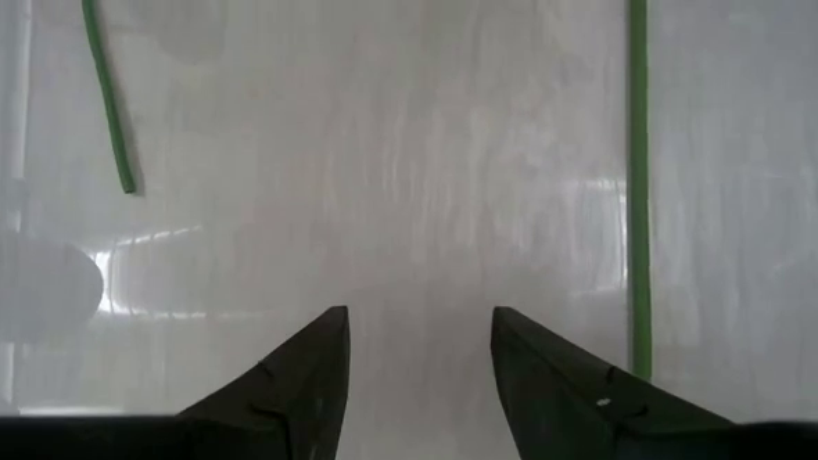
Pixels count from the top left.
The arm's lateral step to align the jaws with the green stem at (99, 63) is 0.13 meters left.
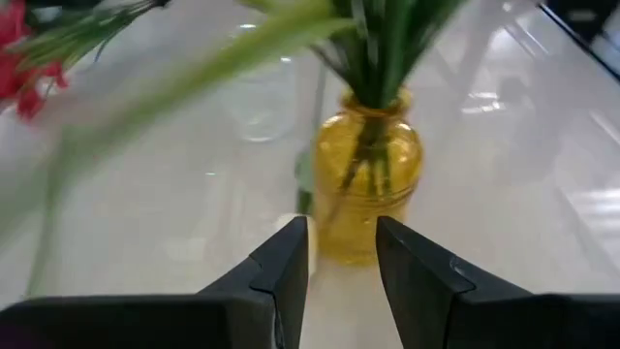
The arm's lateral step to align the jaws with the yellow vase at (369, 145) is 0.02 meters right.
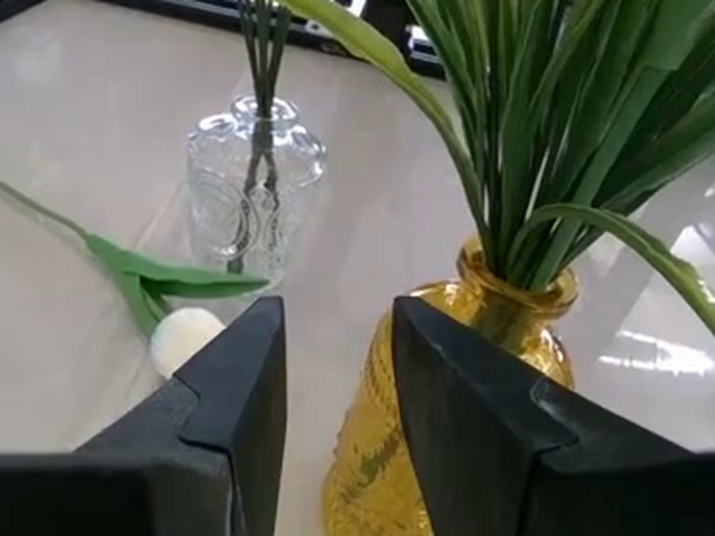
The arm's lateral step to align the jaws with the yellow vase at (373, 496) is 0.02 meters right.
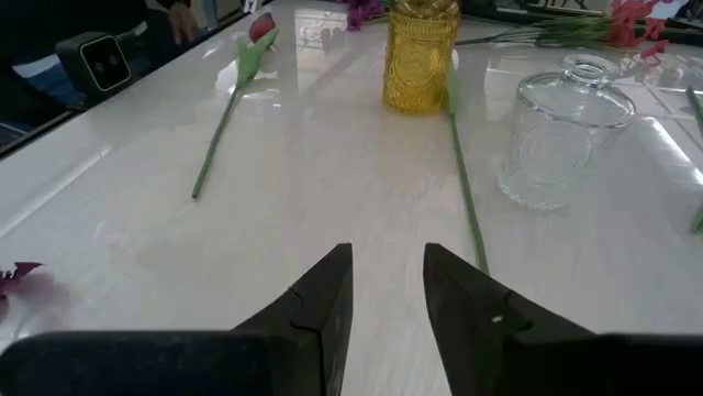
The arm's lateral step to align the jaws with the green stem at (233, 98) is 0.13 meters left.
